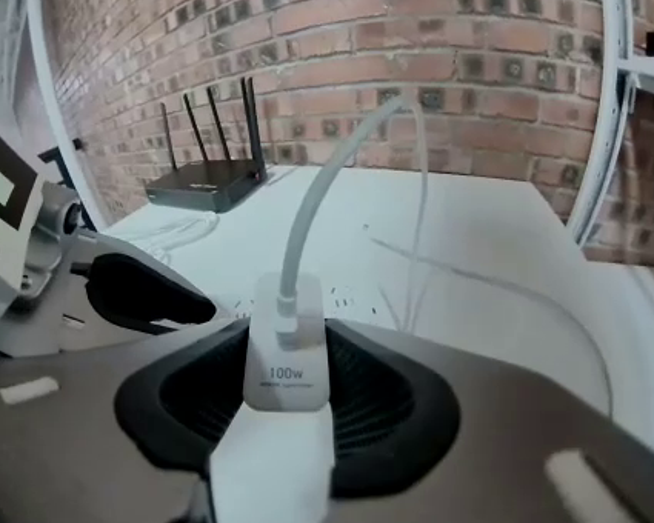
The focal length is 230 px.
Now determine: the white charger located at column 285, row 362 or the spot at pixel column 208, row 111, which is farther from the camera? The spot at pixel column 208, row 111
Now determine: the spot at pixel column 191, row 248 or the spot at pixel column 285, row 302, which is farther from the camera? The spot at pixel column 191, row 248
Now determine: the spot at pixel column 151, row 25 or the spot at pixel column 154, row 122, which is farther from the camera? The spot at pixel column 154, row 122
